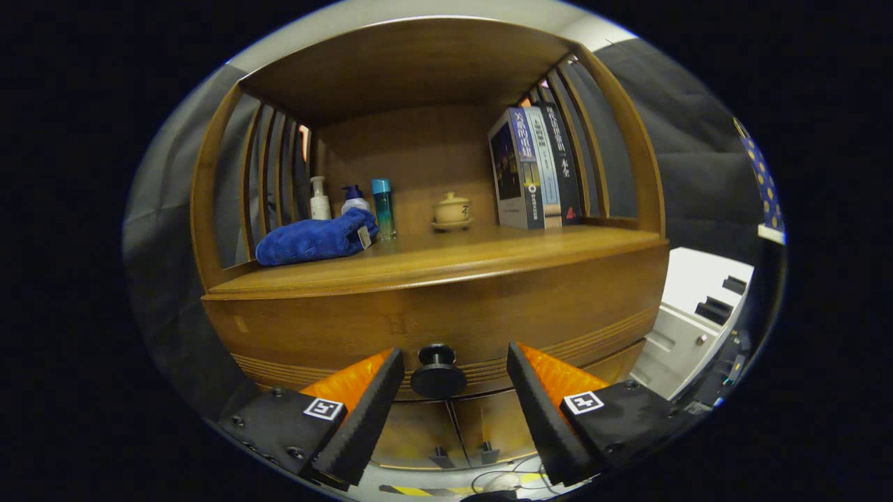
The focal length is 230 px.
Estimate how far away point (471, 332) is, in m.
0.182
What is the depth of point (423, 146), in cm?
48.8
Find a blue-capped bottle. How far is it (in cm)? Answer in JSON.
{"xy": [355, 198], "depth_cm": 45.1}
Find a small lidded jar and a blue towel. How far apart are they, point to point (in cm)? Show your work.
Small lidded jar: pixel (451, 211), depth ≈ 43.3 cm
Blue towel: pixel (314, 239), depth ≈ 27.0 cm
Gap across the image ≈ 20.1 cm
Depth gap = 43.3 - 27.0 = 16.3 cm
Straight-line distance = √(gap across the image² + depth gap²) = √(20.1² + 16.3²) = 25.9 cm
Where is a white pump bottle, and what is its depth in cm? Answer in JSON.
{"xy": [321, 200], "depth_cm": 44.6}
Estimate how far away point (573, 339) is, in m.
0.199
